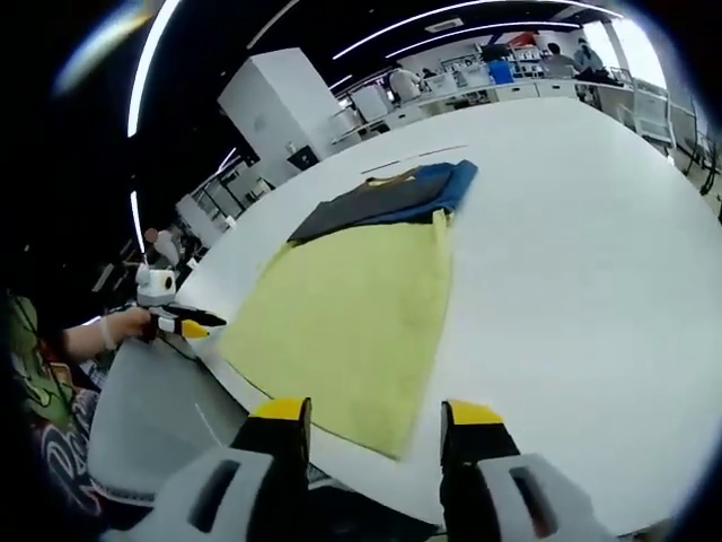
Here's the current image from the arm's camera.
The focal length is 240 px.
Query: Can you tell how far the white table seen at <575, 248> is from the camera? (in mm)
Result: The camera is 143 millimetres from the white table seen at <575, 248>.
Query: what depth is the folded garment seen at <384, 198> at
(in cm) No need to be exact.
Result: The depth is 36 centimetres.
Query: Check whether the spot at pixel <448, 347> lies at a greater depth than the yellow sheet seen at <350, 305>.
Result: no
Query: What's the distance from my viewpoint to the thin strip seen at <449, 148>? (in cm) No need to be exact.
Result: Depth: 43 centimetres.
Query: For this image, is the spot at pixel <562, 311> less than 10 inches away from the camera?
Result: yes
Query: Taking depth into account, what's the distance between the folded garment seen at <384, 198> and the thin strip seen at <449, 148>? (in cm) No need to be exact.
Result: ~22 centimetres
